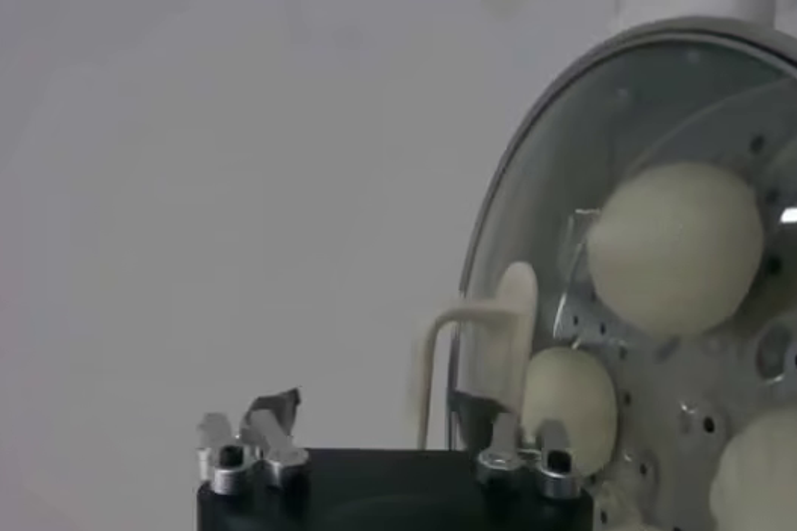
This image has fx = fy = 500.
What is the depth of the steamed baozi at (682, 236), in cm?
26.0
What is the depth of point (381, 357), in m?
0.554
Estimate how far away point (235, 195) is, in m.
0.513
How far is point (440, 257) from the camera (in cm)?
54.7
